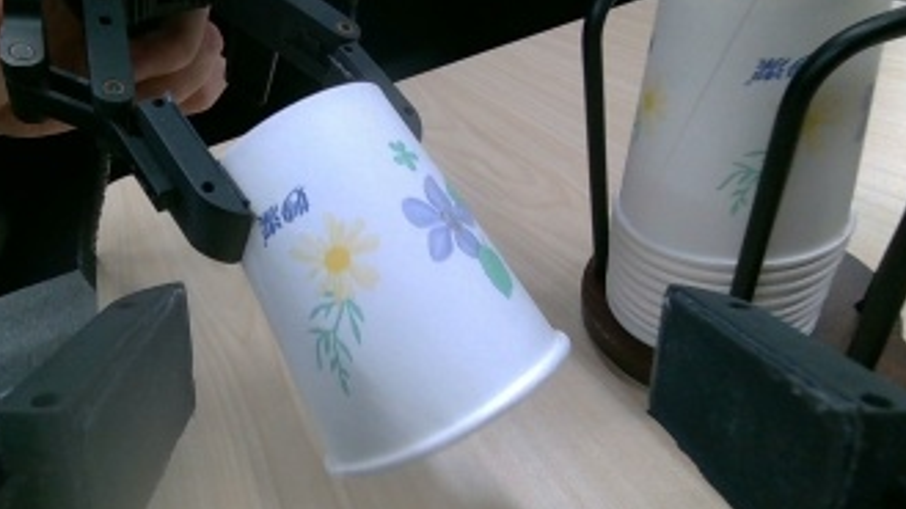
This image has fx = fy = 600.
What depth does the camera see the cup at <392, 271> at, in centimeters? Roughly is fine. 13 cm
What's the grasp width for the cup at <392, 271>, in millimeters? 55 mm
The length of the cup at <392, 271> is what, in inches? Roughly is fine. 3 in
